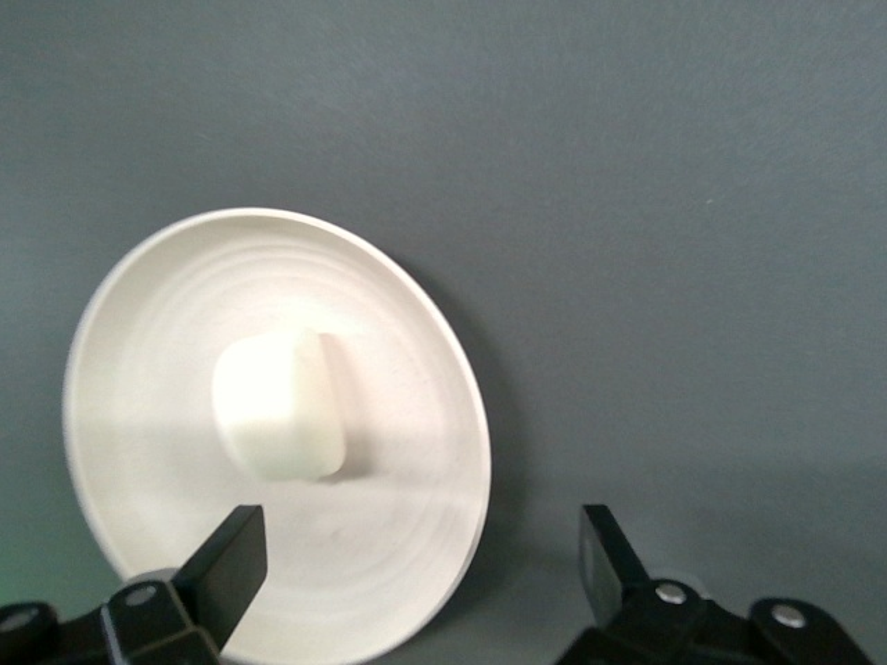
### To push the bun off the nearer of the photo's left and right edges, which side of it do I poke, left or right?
Right

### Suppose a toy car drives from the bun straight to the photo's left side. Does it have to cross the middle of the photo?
No

